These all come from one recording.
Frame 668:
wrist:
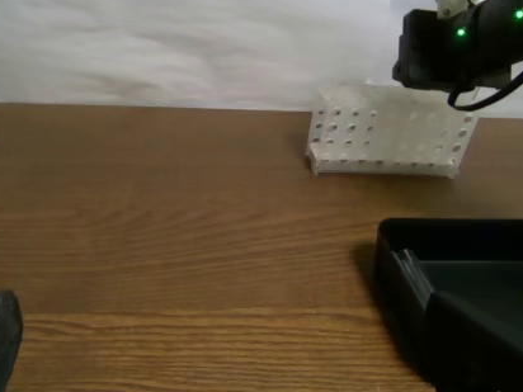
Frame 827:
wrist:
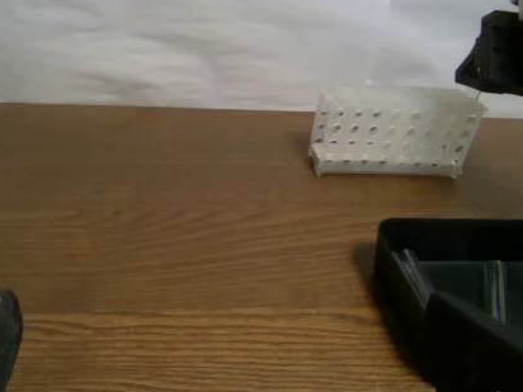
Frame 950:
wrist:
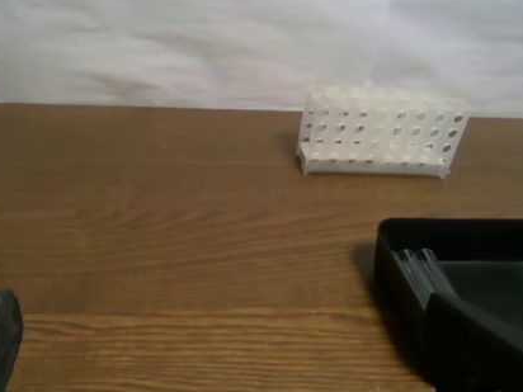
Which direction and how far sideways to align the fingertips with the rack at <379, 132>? 174 millimeters to the right.
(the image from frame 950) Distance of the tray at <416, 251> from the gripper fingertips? Looks like 317 millimeters.
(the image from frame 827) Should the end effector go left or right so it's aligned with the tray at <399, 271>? My answer: right.
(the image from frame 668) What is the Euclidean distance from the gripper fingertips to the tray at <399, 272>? 252 millimeters, roughly.
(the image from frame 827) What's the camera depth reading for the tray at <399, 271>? That's 305 millimeters.
